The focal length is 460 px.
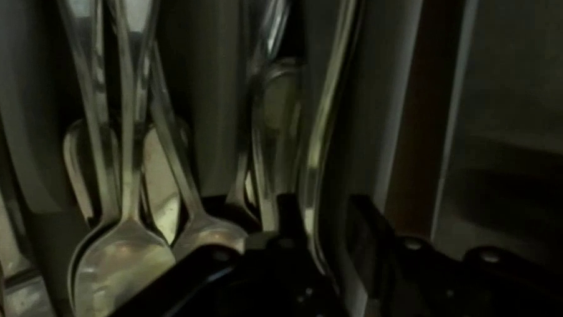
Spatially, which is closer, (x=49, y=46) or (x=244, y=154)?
(x=49, y=46)

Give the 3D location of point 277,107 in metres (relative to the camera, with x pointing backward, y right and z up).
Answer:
(-0.172, -0.002, 0.019)

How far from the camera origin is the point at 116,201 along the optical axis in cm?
16.6

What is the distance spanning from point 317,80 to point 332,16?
2.3 centimetres

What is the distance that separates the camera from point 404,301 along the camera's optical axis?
0.11 metres

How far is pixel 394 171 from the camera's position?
180 mm

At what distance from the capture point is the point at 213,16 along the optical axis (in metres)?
0.15

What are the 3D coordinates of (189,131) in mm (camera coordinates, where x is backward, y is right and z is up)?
(-173, -35, 10)

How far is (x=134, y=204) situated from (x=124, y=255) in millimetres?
19

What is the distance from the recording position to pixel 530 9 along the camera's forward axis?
0.12 meters

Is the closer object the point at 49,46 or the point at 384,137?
the point at 49,46

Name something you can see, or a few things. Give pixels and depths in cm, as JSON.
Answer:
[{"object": "spoons", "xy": [123, 274], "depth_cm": 16.4}]

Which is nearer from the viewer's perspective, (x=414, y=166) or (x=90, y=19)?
(x=90, y=19)

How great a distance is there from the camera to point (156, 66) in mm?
158

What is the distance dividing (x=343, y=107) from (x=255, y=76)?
3.7cm

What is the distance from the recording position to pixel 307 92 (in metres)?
0.17

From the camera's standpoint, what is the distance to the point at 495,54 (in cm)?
13.6

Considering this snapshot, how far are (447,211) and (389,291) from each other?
0.05m
